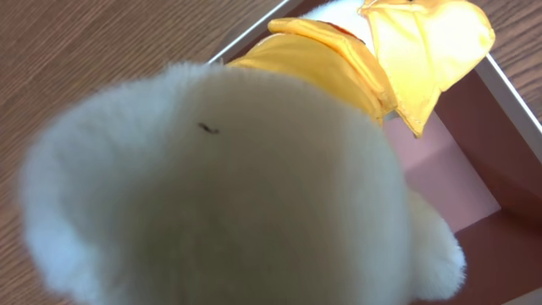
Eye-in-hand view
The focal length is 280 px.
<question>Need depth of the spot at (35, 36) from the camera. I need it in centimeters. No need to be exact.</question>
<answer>Roughly 28 cm from the viewpoint.</answer>
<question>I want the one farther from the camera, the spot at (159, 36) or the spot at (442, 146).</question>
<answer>The spot at (159, 36), by depth.</answer>
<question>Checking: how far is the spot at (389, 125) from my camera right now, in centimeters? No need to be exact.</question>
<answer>It's 22 cm away.</answer>
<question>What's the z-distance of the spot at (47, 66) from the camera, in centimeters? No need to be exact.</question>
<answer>Estimated at 28 cm.</answer>
